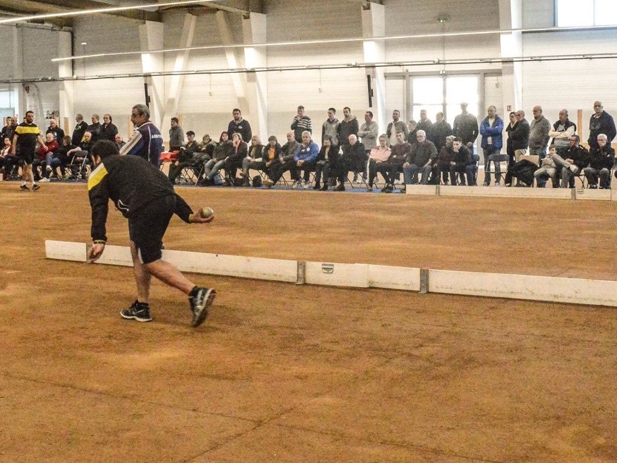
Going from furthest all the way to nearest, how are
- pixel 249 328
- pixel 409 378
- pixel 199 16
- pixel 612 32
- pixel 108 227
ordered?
pixel 199 16 → pixel 612 32 → pixel 108 227 → pixel 249 328 → pixel 409 378

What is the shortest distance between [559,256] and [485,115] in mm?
14945

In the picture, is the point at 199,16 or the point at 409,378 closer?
the point at 409,378

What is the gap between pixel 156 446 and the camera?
3.37 m

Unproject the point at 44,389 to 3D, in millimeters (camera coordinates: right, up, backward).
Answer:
(-1235, -736, -4114)

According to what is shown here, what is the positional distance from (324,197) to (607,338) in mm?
9901

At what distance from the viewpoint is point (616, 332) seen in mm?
5066

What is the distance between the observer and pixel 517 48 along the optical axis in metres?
20.6

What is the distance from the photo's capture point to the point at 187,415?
3720 mm

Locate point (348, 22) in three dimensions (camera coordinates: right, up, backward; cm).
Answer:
(106, 559, -2303)

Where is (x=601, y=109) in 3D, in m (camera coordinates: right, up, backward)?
(4.86, 2.02, -14.43)

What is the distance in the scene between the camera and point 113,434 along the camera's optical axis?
3.50 meters

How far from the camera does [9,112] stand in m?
31.0

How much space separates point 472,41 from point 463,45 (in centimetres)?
27

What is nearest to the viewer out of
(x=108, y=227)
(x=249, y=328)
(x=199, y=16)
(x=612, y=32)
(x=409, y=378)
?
(x=409, y=378)

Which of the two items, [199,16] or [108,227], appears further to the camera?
[199,16]

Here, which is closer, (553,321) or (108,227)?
(553,321)

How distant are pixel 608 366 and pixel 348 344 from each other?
1369 millimetres

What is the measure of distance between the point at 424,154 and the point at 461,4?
22.9 ft

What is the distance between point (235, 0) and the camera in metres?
23.3

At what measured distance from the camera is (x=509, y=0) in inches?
801

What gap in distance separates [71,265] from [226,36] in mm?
17271

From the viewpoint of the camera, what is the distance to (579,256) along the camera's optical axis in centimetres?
772
